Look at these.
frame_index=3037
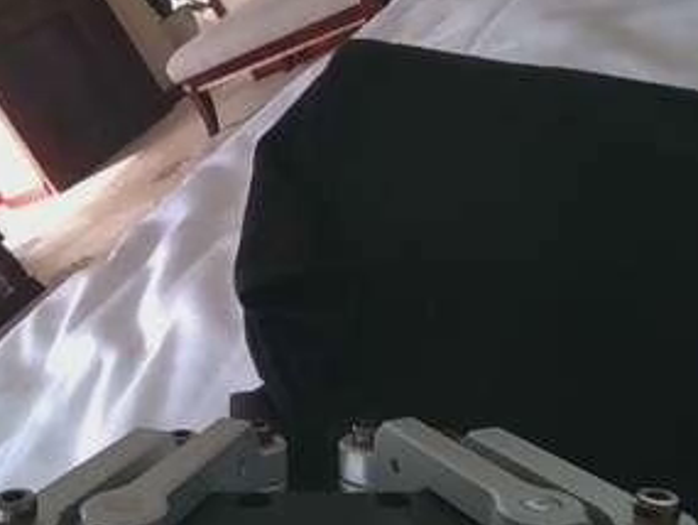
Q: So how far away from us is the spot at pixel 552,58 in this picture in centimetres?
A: Approx. 50.2 centimetres.
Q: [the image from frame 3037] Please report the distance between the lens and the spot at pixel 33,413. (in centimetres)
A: Approx. 48.0 centimetres.
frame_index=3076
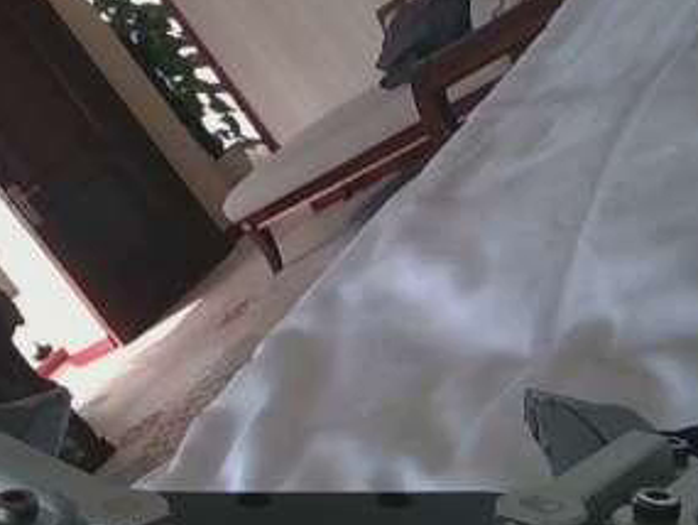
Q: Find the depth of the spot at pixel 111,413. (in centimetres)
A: Approx. 372.8 centimetres.
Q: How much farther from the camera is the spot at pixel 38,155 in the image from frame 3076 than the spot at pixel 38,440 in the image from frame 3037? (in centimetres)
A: 417.6 centimetres.
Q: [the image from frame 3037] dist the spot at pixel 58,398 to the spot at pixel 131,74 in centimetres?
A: Approx. 483.9 centimetres.
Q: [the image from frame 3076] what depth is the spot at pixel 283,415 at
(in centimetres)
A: Approx. 47.5 centimetres.
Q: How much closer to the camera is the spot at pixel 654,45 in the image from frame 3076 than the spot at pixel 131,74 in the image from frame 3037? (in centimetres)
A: 445.0 centimetres.
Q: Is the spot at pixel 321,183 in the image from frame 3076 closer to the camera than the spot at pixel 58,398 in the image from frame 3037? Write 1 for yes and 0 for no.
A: 0
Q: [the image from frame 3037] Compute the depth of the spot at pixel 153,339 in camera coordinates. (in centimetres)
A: Approx. 45.7 centimetres.
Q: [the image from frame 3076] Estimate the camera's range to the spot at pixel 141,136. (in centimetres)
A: Approx. 506.8 centimetres.
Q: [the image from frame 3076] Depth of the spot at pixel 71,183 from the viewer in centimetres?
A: Approx. 471.0 centimetres.
